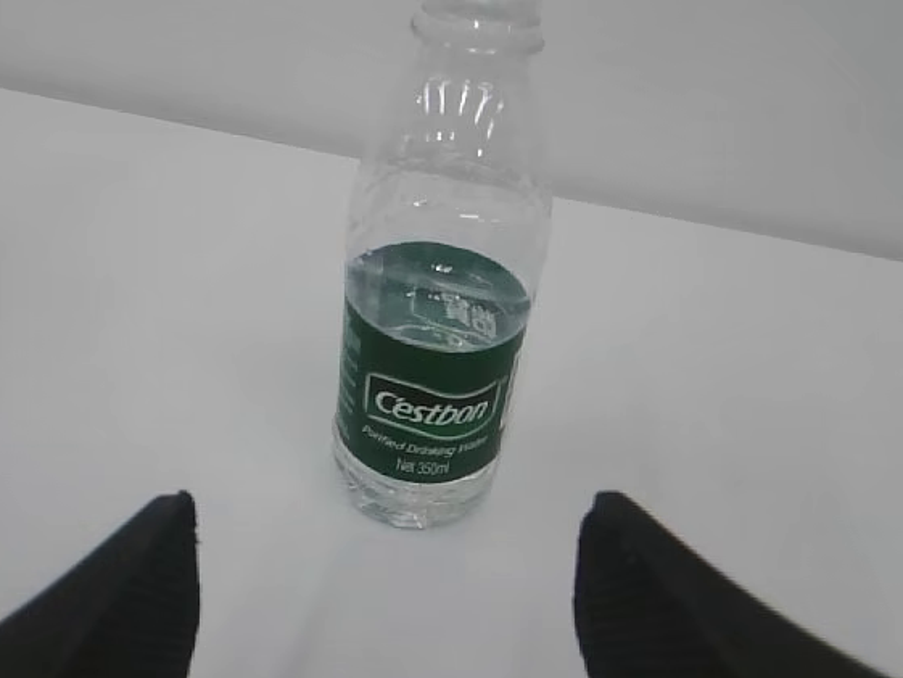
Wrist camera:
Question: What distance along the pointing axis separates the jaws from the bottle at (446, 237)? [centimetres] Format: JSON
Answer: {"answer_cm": 10.8}

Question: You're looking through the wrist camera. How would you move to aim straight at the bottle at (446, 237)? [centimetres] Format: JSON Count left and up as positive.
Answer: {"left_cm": -1.9, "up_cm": 1.4}

